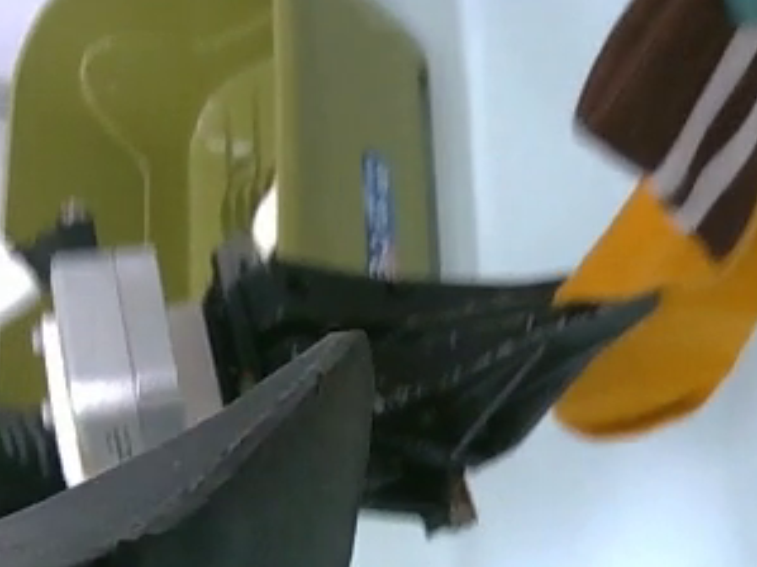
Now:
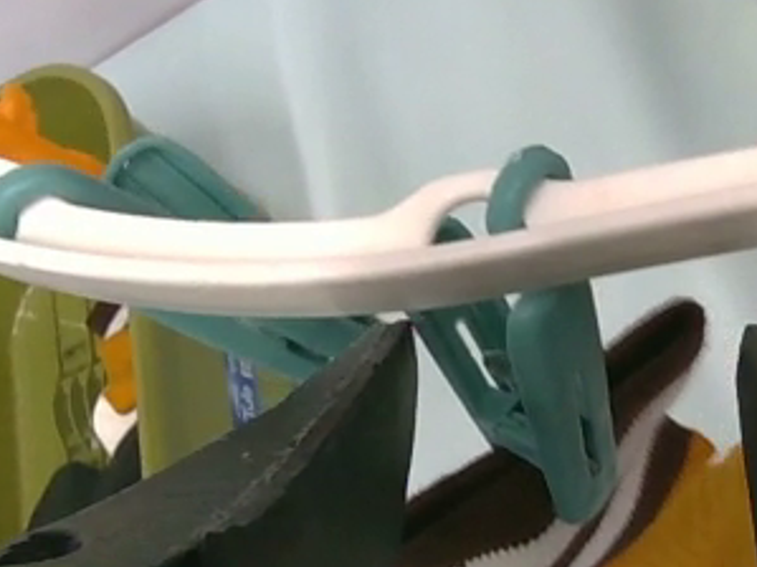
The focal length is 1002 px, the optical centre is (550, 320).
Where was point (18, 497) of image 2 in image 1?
[186, 292]
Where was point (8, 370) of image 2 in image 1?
[186, 178]
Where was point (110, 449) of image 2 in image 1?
[263, 254]
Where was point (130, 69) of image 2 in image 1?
out of view
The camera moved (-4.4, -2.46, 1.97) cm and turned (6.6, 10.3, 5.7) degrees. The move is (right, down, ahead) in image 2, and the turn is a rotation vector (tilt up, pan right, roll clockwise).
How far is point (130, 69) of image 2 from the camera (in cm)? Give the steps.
Same point in image 1: out of view, so can't triangulate
Depth by eye ≈ 83.2 cm
